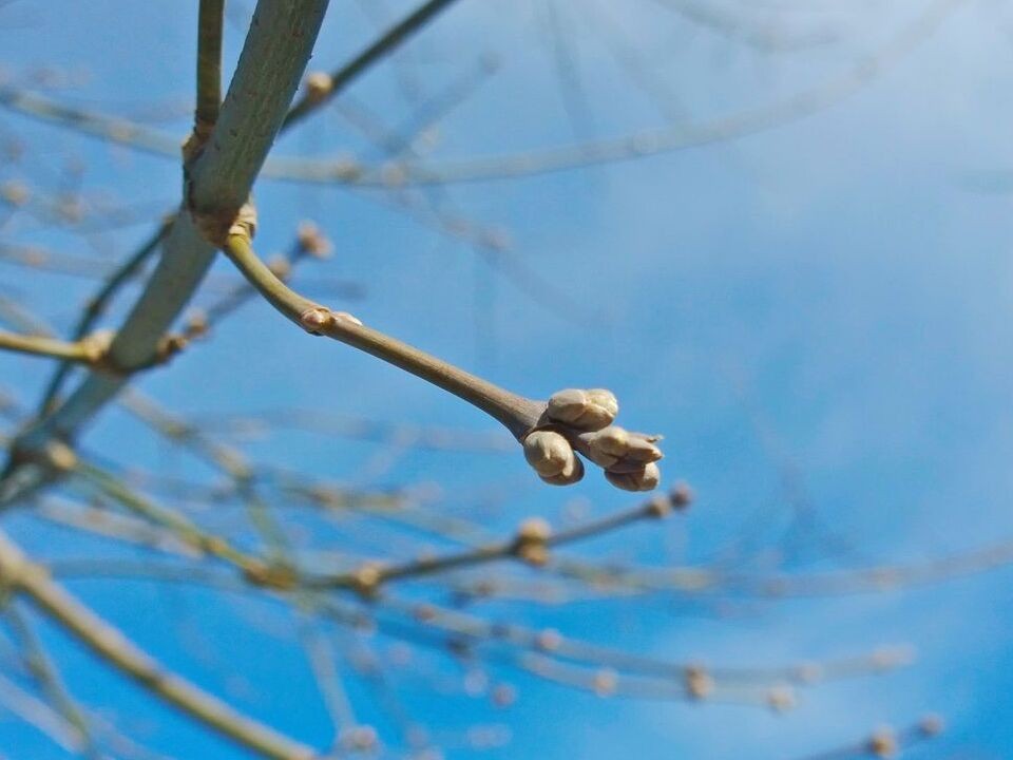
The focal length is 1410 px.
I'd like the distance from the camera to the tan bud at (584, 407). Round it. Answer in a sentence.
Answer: The tan bud at (584, 407) appears at a camera distance of 15 cm.
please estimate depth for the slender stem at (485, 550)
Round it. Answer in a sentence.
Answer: The slender stem at (485, 550) is at a depth of 32 cm.
